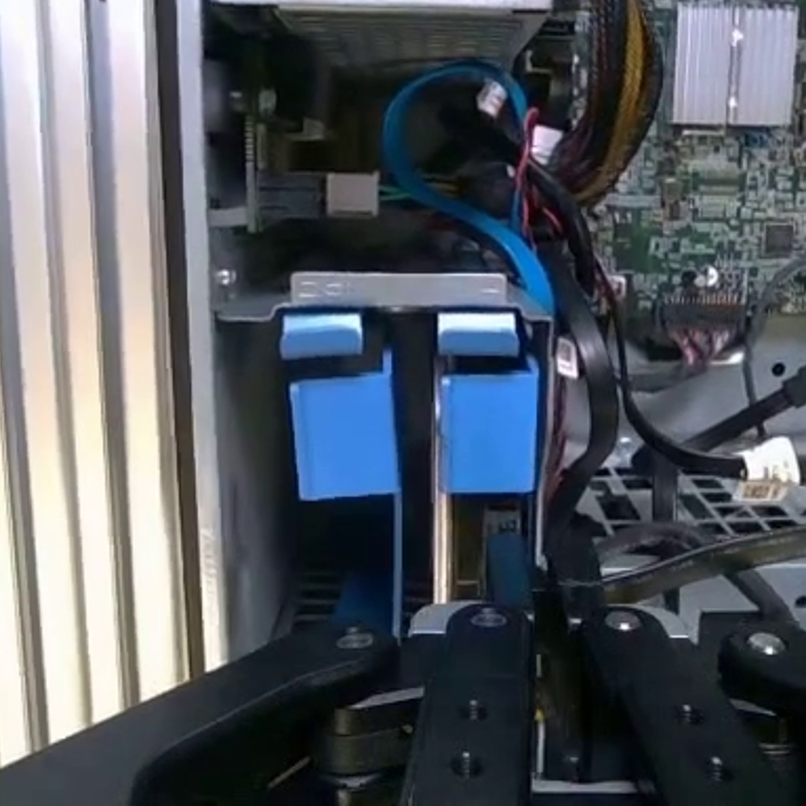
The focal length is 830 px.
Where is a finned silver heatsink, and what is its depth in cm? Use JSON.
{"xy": [733, 43], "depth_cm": 29.3}
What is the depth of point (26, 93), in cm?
30.6
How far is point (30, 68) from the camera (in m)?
0.305
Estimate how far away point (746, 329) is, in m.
0.317
